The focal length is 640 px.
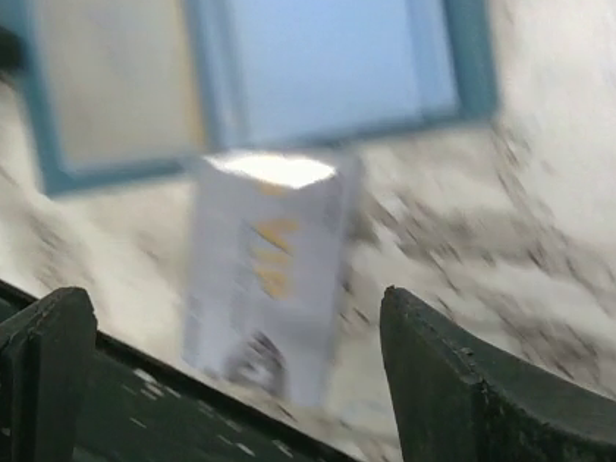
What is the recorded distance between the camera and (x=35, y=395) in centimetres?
10.8

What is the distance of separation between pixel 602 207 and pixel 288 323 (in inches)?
3.91

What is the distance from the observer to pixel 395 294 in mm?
140

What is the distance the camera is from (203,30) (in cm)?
20.2

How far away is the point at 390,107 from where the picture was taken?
0.624 ft

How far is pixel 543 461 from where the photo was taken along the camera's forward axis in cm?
6.7

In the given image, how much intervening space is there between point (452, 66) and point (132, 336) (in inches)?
5.64

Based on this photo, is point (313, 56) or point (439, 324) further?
point (313, 56)

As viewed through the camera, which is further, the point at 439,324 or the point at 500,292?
the point at 500,292

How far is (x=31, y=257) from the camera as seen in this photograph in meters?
0.237

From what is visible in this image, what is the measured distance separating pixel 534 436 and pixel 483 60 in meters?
0.134

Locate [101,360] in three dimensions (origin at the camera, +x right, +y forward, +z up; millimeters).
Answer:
(-79, 238, -49)

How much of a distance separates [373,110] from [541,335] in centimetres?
8.2

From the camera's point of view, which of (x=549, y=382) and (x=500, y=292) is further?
(x=500, y=292)

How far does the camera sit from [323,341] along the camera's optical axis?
209 mm

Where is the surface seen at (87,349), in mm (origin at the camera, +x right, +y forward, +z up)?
(-51, 144, -27)

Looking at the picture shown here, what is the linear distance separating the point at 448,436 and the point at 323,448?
4.97 inches

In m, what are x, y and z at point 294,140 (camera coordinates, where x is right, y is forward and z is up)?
(-0.005, 0.200, 0.029)

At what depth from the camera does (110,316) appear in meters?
0.231

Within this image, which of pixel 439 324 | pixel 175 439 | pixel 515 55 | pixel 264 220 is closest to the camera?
pixel 439 324

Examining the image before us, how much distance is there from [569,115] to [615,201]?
26mm

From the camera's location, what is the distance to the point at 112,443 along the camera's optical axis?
24.2cm

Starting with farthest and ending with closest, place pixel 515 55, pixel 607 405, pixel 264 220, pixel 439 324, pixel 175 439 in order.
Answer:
1. pixel 175 439
2. pixel 264 220
3. pixel 515 55
4. pixel 439 324
5. pixel 607 405
